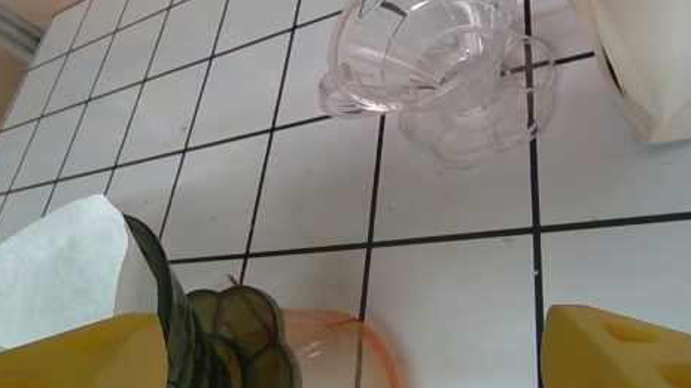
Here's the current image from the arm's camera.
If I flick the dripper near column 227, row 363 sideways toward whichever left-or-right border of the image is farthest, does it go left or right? right
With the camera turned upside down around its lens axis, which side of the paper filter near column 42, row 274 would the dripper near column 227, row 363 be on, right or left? left
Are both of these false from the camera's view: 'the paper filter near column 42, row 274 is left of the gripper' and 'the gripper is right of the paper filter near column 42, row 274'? no
